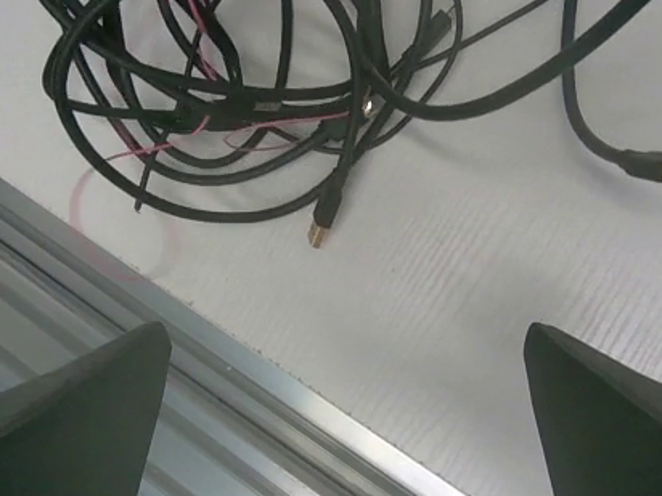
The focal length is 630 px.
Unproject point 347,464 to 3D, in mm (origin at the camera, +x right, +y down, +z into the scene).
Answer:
(8, 106, 301)

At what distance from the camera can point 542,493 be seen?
280mm

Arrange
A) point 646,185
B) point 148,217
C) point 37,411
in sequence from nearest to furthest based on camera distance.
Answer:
1. point 37,411
2. point 646,185
3. point 148,217

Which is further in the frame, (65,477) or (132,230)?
(132,230)

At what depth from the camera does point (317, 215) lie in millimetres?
305

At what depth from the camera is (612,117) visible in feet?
0.94

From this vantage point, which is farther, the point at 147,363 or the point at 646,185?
the point at 646,185

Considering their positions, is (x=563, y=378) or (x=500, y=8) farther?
(x=500, y=8)

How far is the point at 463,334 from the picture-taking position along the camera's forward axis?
29.3cm

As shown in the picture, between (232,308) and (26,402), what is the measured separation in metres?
0.23

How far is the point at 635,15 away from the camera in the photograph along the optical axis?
28.7 cm

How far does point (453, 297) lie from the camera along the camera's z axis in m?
0.29

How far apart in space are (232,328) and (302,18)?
0.16 m

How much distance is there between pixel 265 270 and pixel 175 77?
4.03 inches

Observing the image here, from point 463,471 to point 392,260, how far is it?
0.11m

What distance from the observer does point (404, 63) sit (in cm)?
30.6

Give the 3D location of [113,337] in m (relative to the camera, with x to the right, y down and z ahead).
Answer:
(-0.117, 0.048, 0.336)

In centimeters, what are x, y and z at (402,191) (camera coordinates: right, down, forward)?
(3.5, -2.8, 30.5)

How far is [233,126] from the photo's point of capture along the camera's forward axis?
12.15 inches

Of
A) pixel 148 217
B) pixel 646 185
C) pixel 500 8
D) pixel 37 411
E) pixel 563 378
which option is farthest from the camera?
pixel 148 217

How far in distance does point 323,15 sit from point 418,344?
17.3 cm

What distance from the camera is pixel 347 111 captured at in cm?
30.1

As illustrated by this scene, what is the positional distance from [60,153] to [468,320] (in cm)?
24.1
